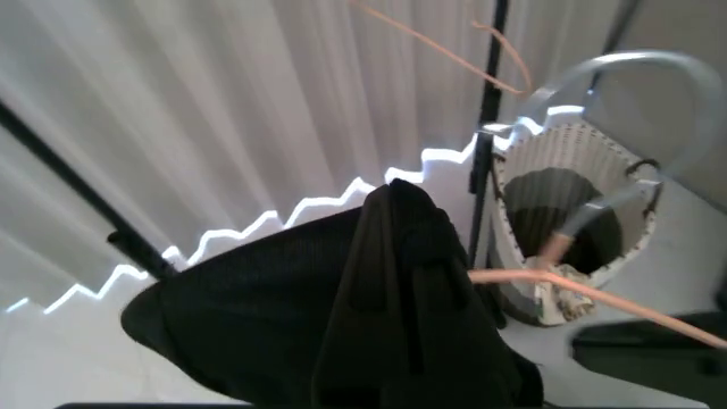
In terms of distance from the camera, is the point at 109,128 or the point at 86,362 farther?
the point at 86,362

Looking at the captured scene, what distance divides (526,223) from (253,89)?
98.1 centimetres

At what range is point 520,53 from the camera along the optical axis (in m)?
1.427

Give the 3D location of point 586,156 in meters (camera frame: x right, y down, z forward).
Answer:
(0.632, -0.139, 1.045)

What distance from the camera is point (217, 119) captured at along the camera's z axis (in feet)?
3.756

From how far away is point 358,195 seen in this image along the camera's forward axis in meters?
1.549

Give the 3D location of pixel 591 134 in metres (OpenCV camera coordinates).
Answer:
(0.622, -0.193, 1.006)

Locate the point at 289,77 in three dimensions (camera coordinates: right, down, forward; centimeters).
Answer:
(-22.7, -39.1, 113.3)

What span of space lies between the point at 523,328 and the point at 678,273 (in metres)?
0.541

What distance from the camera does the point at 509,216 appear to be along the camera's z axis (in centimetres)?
122.7

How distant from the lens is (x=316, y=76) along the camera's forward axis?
3.850 feet

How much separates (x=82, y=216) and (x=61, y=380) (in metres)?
0.542

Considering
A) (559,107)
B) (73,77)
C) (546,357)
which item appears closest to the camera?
(73,77)

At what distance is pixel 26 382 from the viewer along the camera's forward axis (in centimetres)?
121.2

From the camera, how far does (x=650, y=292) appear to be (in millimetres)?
1145

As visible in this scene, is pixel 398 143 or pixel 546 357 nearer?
pixel 546 357

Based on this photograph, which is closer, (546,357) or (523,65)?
(546,357)

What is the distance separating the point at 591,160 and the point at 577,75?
0.779 metres

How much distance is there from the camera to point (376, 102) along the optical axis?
134.6cm

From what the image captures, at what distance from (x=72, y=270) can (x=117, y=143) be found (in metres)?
0.621

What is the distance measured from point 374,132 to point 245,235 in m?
0.659

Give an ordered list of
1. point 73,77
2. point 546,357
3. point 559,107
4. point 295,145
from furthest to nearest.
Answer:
point 559,107 → point 295,145 → point 546,357 → point 73,77

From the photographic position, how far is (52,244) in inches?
48.98
